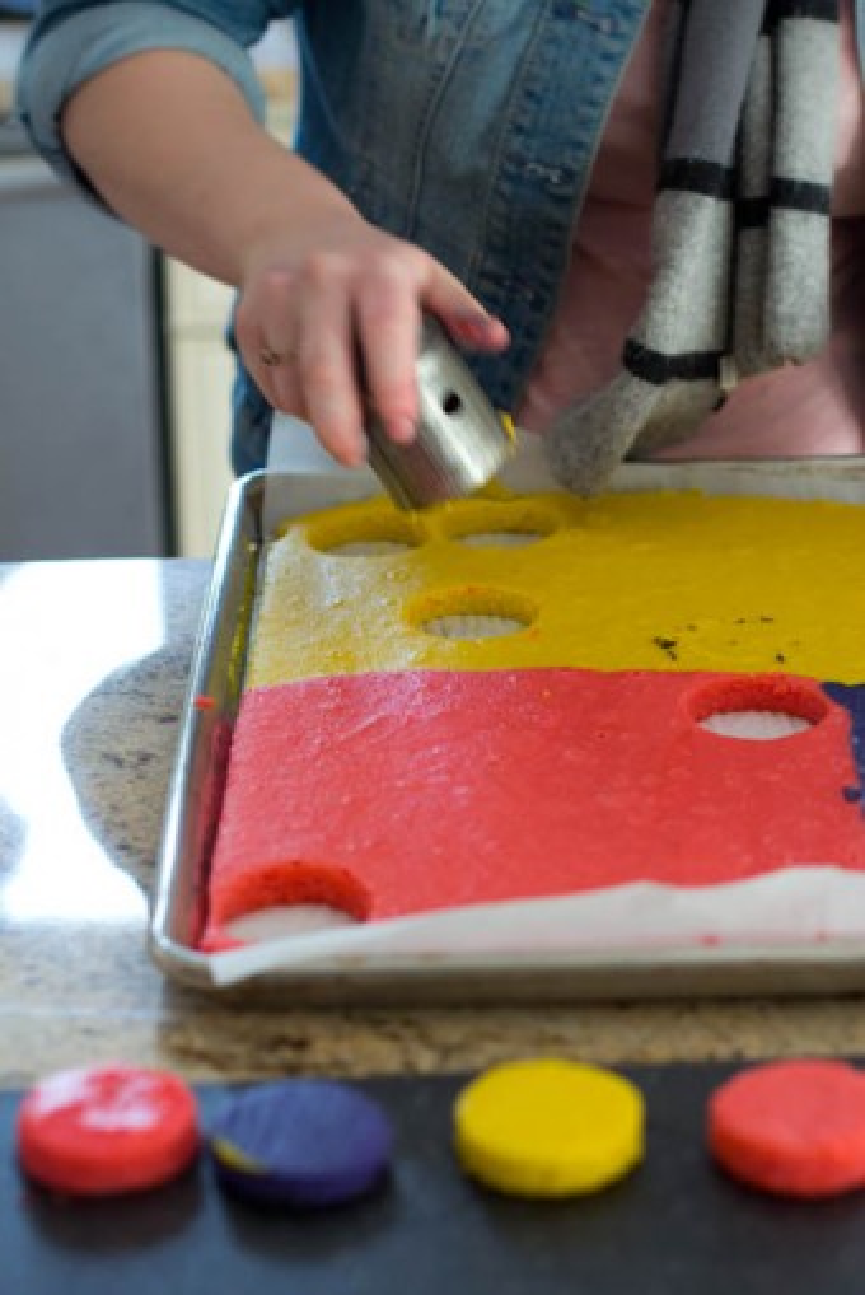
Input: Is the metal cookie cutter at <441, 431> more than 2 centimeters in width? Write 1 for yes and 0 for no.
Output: 1
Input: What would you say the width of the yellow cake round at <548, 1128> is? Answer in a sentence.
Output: The estimated width of the yellow cake round at <548, 1128> is 5.5 centimeters.
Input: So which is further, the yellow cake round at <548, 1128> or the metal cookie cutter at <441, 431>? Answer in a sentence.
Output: Ranking the yellow cake round at <548, 1128> and the metal cookie cutter at <441, 431> by depth, the farther comes out as the metal cookie cutter.
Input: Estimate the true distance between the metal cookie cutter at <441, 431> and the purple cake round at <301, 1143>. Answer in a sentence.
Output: Measured point to point, the metal cookie cutter at <441, 431> and the purple cake round at <301, 1143> are 35.3 centimeters apart.
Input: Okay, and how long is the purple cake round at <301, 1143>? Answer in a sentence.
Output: Lengthwise, the purple cake round at <301, 1143> comes in at around 5.4 centimeters.
